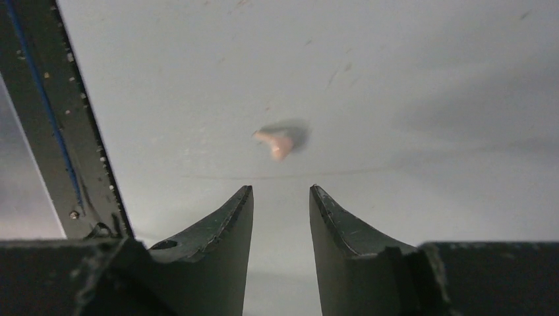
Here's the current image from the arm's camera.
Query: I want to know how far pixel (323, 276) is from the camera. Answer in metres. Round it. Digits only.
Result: 0.10
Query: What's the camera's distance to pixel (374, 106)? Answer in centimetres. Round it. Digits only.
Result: 18
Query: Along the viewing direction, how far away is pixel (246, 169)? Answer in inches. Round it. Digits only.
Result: 9
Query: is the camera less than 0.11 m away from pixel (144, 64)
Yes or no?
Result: no
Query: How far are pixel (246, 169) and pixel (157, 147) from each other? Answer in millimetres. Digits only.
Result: 95
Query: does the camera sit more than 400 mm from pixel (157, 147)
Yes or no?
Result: no
